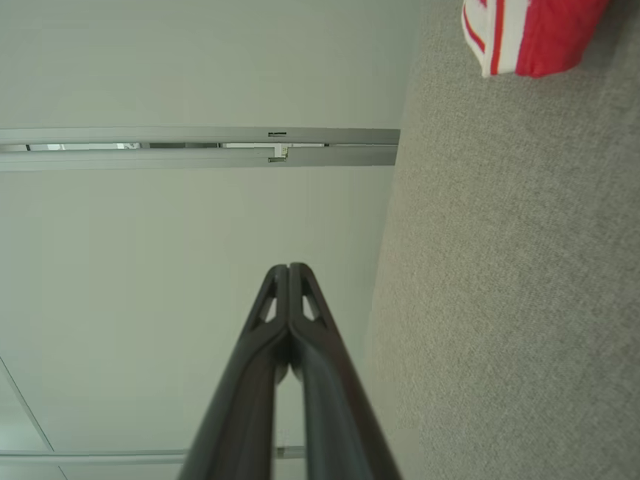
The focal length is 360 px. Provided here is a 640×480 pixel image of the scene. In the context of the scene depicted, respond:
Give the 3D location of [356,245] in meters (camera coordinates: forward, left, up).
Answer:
(0.750, -0.074, -0.012)

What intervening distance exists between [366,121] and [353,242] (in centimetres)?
22.5

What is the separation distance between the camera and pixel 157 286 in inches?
27.34

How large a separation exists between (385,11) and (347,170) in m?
0.248

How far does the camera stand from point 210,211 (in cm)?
66.4

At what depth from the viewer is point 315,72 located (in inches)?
24.47

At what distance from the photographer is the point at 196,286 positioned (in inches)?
28.08

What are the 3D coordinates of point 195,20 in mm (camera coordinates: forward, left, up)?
(558, 188, 332)

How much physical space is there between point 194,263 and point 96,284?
0.656 ft

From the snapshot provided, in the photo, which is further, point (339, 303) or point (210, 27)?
point (339, 303)

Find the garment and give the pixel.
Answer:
[531,23]

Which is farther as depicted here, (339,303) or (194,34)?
(339,303)

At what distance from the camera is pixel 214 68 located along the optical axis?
1.922 feet

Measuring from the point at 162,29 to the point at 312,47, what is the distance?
9.15 inches

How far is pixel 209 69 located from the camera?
0.585 m

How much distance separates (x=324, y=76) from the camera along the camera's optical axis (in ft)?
2.054

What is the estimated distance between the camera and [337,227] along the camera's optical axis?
729mm
